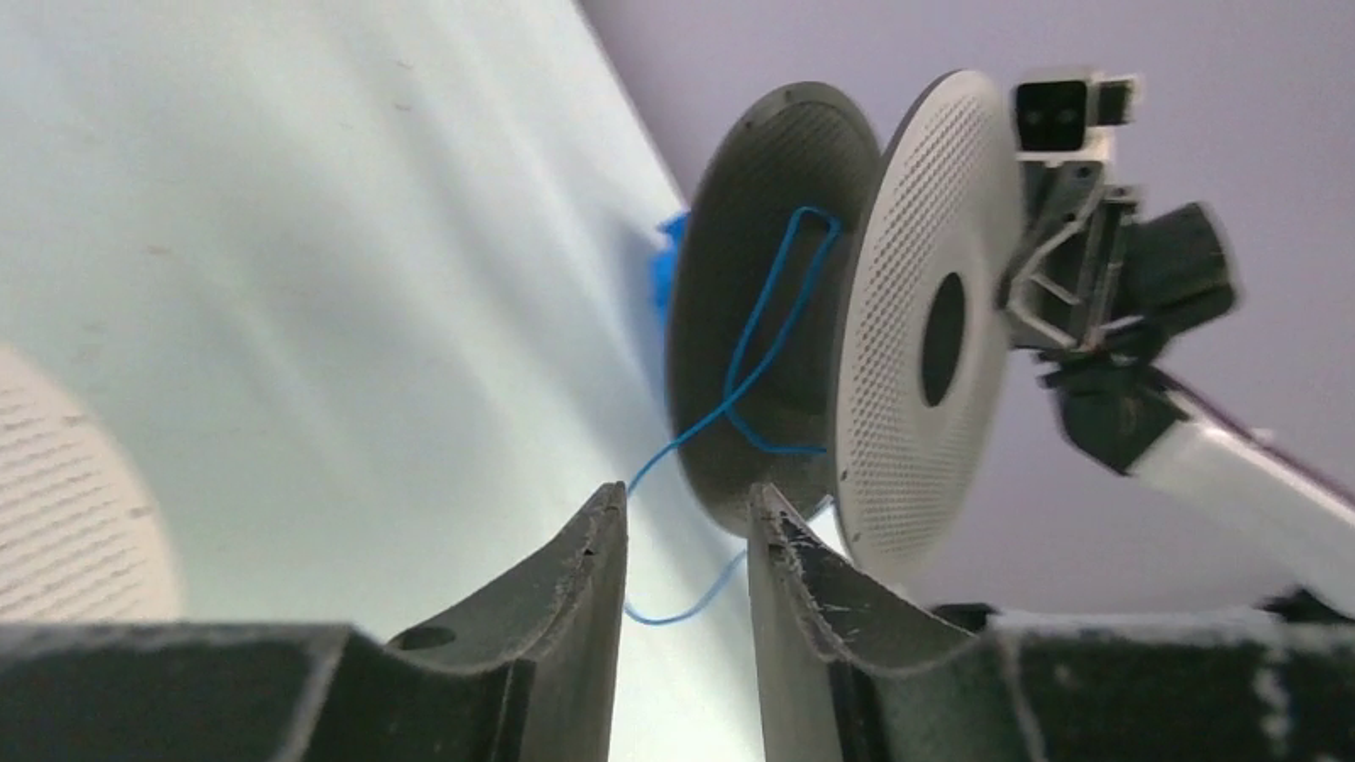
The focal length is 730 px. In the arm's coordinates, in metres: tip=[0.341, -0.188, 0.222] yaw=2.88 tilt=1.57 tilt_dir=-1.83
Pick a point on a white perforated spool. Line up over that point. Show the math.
White perforated spool: at (70, 546)
Where the gripper would land: (198, 712)
Offset right in the picture ≈ -0.068 m
Offset up in the picture ≈ 0.012 m
Picture right, in the arm's axes = (cos(yaw), sin(yaw)) = (cos(2.88), sin(2.88)) = (-0.966, 0.259)
Picture up, in the arm's axes = (-sin(yaw), cos(yaw)) = (-0.259, -0.966)
Move = offset right · picture right + offset up · picture up = -0.068 · (-0.966, 0.259) + 0.012 · (-0.259, -0.966) = (0.063, -0.029) m
Goal = tip + move = (0.341, -0.188) + (0.063, -0.029) = (0.404, -0.217) m
Distance to move = √(0.063² + (-0.029)²) = 0.069 m
Lined up already (within 0.02 m)? 0.069 ≥ 0.02, so no
